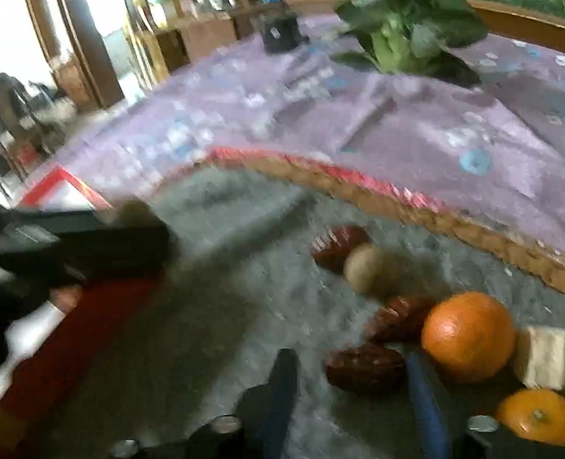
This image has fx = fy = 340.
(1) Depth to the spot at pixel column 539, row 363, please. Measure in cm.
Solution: 8.3
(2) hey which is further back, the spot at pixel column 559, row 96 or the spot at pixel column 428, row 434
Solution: spot at pixel column 559, row 96
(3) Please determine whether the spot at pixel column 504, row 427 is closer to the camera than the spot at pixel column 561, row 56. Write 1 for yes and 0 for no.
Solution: 1
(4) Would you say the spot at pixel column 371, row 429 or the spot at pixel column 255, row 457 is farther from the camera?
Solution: spot at pixel column 371, row 429
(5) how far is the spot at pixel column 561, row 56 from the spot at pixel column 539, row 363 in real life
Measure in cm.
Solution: 50.6
